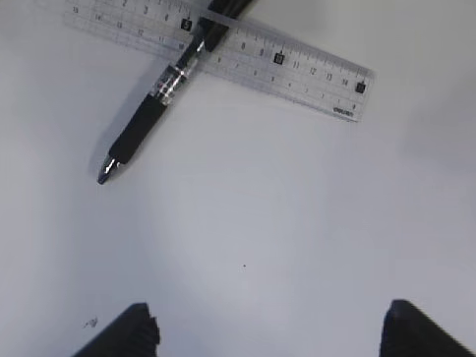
Question: Left or right: which way must the jaws travel to line up with the pen located at column 156, row 96?
Answer: Left

Question: how much do we translate the arm in the plane at right angles to the fingers to target the ruler located at column 249, row 56
Answer: Left 0.006 meters, then up 0.043 meters

Question: How far should I advance the hand so its fingertips are level with the ruler located at column 249, row 56?
Answer: 0.169 meters

Question: How far is it, along the gripper's heading, from the fingertips to the pen located at column 156, row 96?
Answer: 0.153 meters

